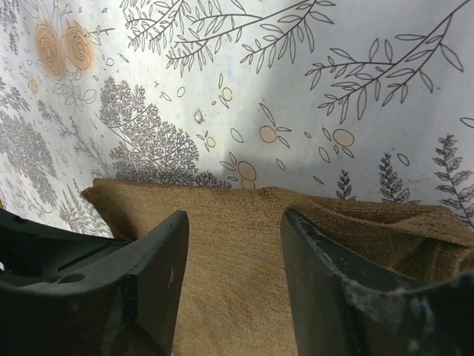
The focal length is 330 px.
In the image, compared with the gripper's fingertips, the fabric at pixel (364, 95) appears higher.
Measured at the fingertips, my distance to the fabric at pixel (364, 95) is 7.4 centimeters.
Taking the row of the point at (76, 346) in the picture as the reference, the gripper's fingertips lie above it.
